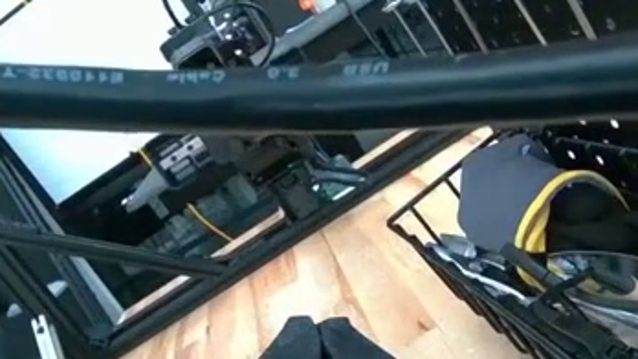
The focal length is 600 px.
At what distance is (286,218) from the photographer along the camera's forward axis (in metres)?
0.791

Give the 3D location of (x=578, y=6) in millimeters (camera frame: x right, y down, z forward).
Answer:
(109, -73, 271)

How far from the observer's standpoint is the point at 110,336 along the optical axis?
0.804 meters

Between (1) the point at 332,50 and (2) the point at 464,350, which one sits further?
(1) the point at 332,50

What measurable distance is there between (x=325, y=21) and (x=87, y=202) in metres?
2.914

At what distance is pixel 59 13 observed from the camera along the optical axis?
341.7 centimetres

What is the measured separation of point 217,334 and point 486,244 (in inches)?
15.14

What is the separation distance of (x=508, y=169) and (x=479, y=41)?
3.05 inches

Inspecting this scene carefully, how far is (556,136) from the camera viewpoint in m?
0.358

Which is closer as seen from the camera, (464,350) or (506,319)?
(506,319)

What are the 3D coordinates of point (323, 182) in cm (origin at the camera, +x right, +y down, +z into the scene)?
(0.4, 0.5, 80.3)

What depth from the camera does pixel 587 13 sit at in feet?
0.883

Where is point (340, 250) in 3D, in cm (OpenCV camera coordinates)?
(2.2, 8.0, 66.7)

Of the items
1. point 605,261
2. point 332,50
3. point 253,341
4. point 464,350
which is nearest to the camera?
point 605,261

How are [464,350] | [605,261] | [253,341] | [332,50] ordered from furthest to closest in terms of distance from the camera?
[332,50] → [253,341] → [464,350] → [605,261]

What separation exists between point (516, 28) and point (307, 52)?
0.806 metres

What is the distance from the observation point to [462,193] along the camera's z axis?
0.390 metres

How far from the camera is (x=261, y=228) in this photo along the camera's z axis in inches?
34.72

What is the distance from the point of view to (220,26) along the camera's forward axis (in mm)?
616

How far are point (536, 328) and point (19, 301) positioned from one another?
0.685 m

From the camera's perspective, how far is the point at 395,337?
444 millimetres

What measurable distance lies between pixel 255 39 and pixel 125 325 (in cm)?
44.5

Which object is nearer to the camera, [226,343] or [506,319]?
[506,319]
